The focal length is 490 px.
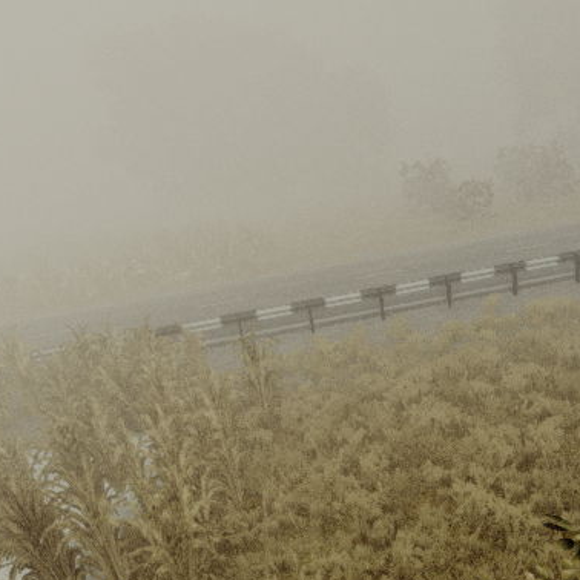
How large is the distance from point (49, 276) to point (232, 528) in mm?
19854

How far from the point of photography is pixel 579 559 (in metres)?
2.33

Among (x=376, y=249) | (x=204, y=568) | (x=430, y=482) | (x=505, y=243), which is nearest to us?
(x=204, y=568)

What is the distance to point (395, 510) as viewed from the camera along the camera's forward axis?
6.40 metres

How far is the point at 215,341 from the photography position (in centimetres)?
1415

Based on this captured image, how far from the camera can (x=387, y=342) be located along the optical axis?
12289 mm

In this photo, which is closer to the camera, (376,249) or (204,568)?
(204,568)

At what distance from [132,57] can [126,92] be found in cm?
293

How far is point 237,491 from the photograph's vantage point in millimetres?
7352

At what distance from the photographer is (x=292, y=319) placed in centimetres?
1478

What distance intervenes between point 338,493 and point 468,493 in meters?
1.79

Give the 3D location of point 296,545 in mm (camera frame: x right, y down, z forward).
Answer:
(96, 3353, 6111)

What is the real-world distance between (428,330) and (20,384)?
31.9 feet

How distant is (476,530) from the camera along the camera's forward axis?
5.78 meters

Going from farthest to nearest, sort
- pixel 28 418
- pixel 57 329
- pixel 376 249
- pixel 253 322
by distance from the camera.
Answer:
pixel 376 249 → pixel 57 329 → pixel 253 322 → pixel 28 418

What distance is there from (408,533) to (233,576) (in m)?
2.29

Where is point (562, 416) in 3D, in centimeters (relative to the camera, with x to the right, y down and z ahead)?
(452, 210, 767)

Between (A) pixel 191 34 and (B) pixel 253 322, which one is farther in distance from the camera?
(A) pixel 191 34

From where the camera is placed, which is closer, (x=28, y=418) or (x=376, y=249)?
(x=28, y=418)
